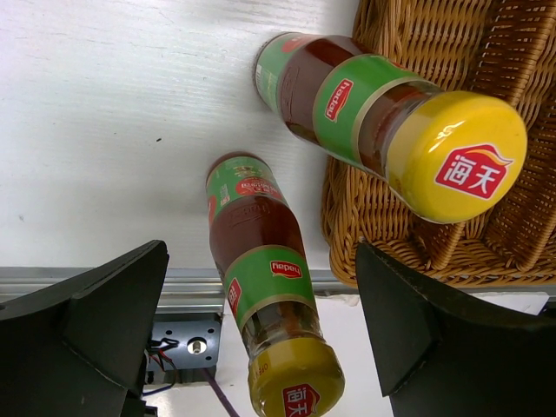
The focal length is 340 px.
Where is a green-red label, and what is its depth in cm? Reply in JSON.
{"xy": [269, 275], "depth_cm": 14.3}
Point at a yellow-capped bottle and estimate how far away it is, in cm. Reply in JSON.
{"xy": [296, 377], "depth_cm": 10.8}
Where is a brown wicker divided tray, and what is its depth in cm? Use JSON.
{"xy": [487, 47], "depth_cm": 24.8}
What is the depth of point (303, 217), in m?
0.304
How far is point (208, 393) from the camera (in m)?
0.390
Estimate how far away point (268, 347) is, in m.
0.117
